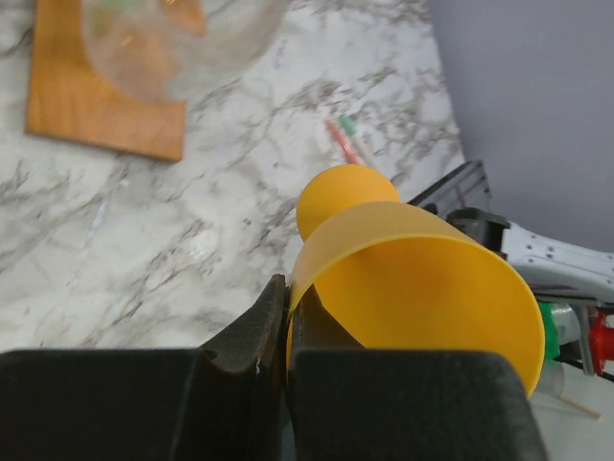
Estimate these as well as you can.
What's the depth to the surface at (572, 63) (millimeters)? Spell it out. Six hundred eight millimetres.
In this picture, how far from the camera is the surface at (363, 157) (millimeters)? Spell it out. Five hundred fifty millimetres.
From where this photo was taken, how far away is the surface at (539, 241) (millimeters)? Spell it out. Four hundred ninety-seven millimetres.
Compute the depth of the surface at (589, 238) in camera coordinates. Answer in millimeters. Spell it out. Seven hundred twelve millimetres.
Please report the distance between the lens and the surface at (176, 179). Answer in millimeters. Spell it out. Three hundred sixty-nine millimetres.
